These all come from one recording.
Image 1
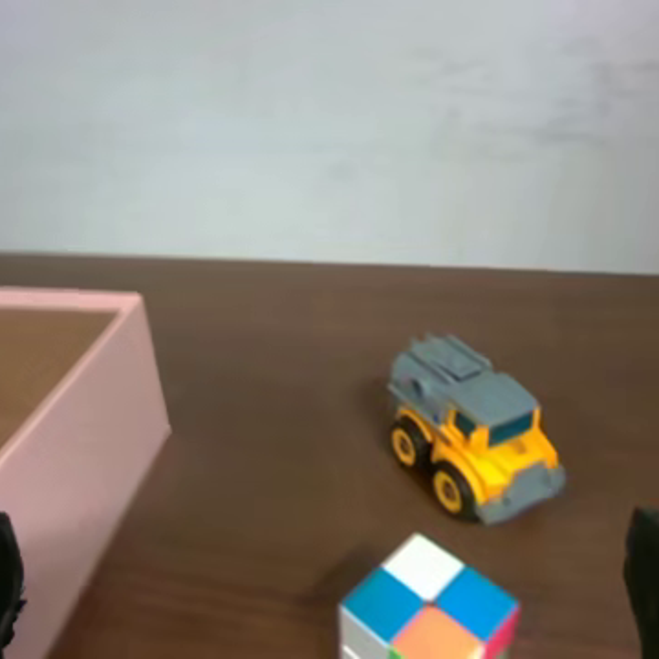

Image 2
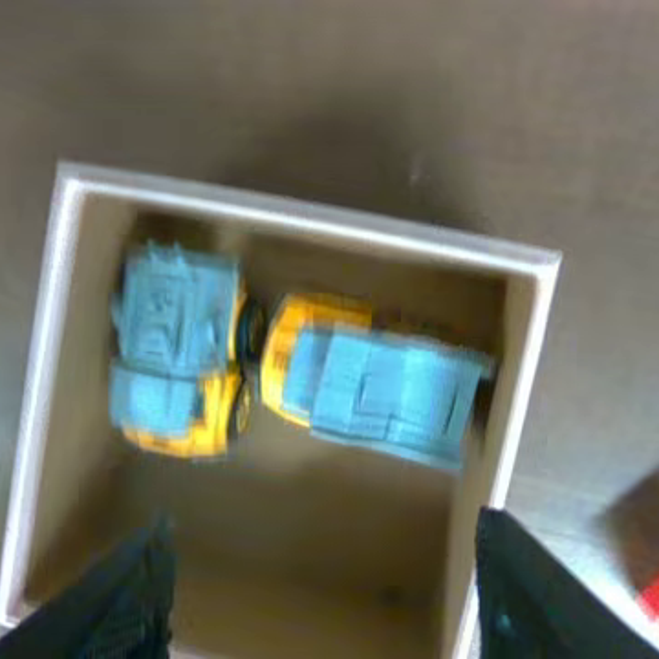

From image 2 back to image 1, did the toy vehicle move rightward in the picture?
yes
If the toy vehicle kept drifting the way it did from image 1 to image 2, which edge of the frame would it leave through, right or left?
left
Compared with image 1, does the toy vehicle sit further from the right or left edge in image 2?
right
